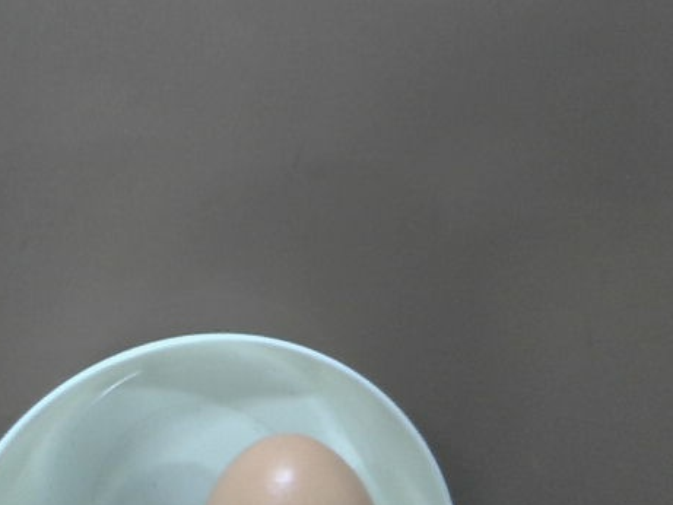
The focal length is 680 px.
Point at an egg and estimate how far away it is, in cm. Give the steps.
Pixel: (288, 492)
Endpoints: (213, 490), (365, 490)
Size in the image = 365 - 213 = 152 px
Actual size ≈ 3.5 cm
Distance from the camera = focal length × actual size / size in the image = 680 × 3.5 / 152 = 15.7 cm
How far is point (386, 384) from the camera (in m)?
0.20
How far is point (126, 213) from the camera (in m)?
0.19
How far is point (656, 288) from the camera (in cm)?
21.3
